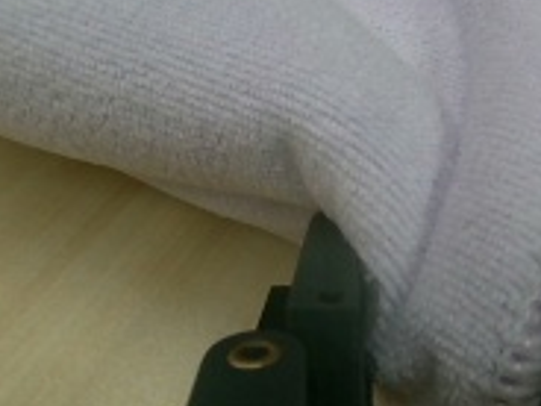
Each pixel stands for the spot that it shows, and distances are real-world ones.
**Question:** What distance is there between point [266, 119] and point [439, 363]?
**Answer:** Somewhere around 4.4 centimetres.

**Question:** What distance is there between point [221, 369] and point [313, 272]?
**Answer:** Somewhere around 2.1 centimetres.

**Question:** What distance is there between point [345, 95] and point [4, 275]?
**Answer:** Somewhere around 7.8 centimetres.

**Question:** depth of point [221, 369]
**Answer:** Somewhere near 6.8 centimetres.

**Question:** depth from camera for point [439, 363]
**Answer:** I'd say 8.3 centimetres.

